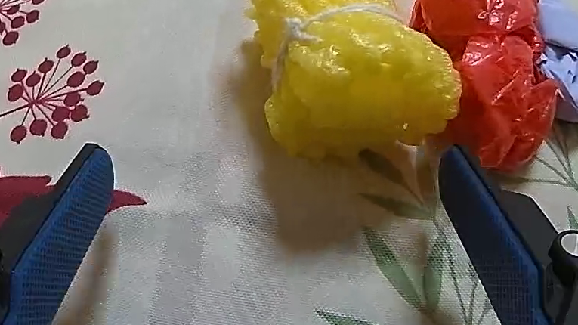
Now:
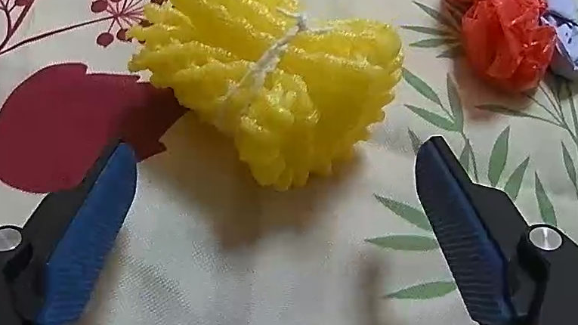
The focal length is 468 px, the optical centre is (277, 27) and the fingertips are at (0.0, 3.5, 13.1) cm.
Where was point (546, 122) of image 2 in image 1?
[553, 184]
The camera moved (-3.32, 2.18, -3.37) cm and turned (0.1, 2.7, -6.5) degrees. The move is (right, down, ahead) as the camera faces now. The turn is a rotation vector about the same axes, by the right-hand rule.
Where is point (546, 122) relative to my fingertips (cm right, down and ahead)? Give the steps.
Same point in image 1: (553, 184)
Lens distortion: too large to triangulate
Estimated depth ≈ 16.3 cm
Right of the camera ≈ 10.8 cm
Down from the camera ≈ 3.8 cm
Offset = (right, down, depth) − fingertips = (10.8, 3.8, 16.3) − (0.0, 3.5, 13.1) = (10.8, 0.3, 3.2) cm
Is that point where the fingertips would close? no
